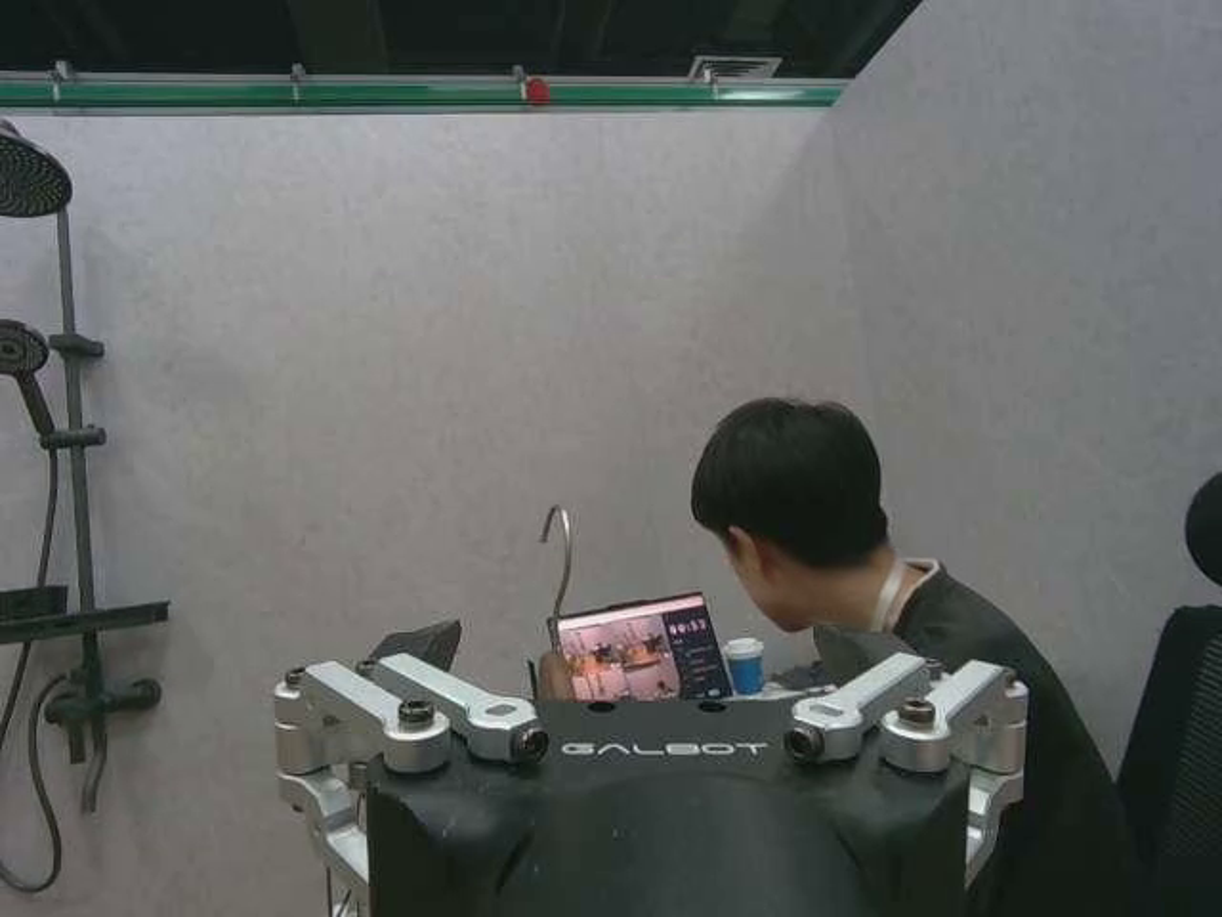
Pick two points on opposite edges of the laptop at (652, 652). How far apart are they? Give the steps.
Real size ~ 29.2 cm
Edges: (567, 666), (716, 642)
Size in pixels = sqrt((716 - 567)**2 + (666 - 642)**2) = 151 px
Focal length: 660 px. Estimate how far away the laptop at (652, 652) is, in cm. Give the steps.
Depth = focal length * real size / size in pixels = 660 * 29.2 / 151 = 127.6 cm
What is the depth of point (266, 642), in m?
1.239
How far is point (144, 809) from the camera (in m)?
1.159
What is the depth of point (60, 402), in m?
1.203
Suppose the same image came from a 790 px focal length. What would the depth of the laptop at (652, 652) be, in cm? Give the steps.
Depth = focal length * real size / size in pixels = 790 * 29.2 / 151 = 152.8 cm
